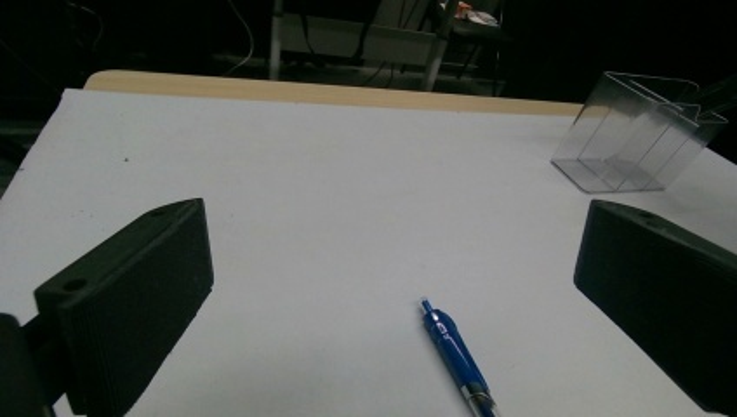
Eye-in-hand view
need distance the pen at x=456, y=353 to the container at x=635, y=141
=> 284 mm
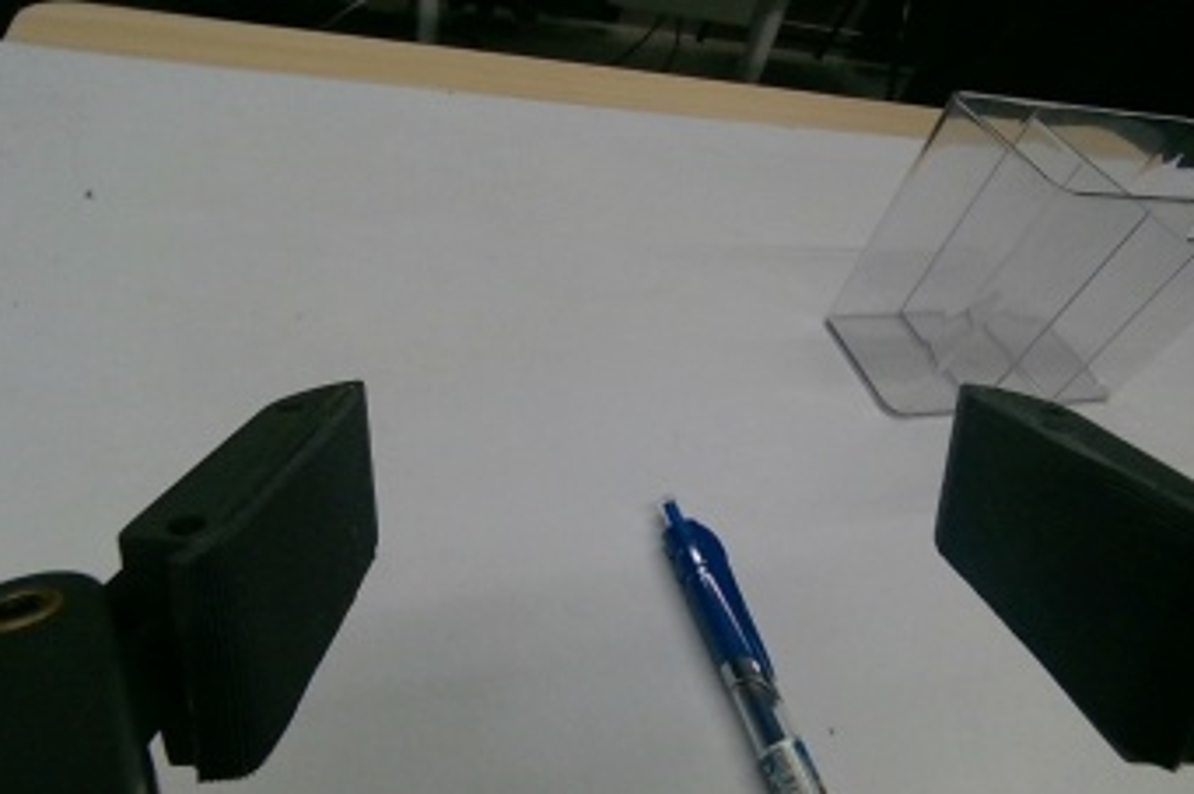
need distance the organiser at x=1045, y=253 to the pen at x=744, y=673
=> 162 mm
